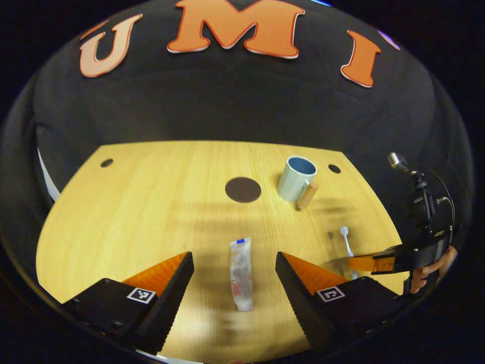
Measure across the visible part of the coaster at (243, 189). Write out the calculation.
Physical size ≈ 8.6 cm
Edge pixels: (225, 190), (261, 190)
Size in pixels = 261 − 225 = 36 px
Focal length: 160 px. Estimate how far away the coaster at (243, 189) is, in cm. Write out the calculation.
Distance = focal length × physical size ÷ size in pixels = 160 × 8.6 ÷ 36 = 38.2 cm
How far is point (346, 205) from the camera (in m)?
0.361
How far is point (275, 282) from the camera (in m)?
0.224
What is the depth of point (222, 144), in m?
0.536
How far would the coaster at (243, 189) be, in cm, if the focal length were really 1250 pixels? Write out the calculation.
Distance = focal length × physical size ÷ size in pixels = 1250 × 8.6 ÷ 36 = 298.6 cm
